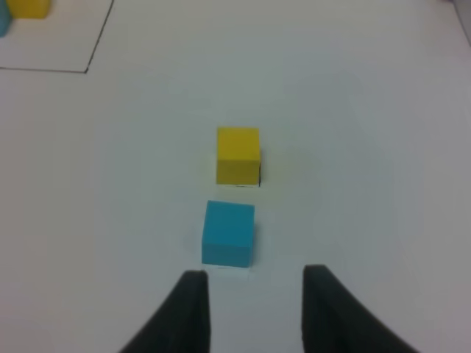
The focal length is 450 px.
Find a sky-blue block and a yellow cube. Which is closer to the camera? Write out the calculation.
Sky-blue block: pixel (228, 233), depth: about 36.6 cm
Yellow cube: pixel (238, 143), depth: about 42.2 cm
Comparison: 36.6 < 42.2
Closer to the camera: sky-blue block
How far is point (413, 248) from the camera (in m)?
0.410
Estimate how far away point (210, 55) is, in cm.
56.0
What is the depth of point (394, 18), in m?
0.644
